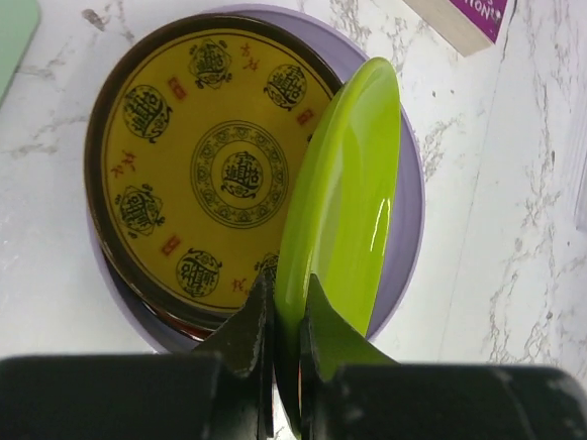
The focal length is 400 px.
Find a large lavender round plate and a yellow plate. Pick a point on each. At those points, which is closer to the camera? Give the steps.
Large lavender round plate: at (335, 47), depth ≈ 22.5 cm
Yellow plate: at (205, 117), depth ≈ 18.4 cm
Depths: 18.4 < 22.5
Closer: yellow plate
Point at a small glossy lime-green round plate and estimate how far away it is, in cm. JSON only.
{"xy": [335, 229], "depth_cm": 18.6}
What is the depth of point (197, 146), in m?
0.184
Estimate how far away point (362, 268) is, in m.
0.210
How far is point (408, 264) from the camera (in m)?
0.256
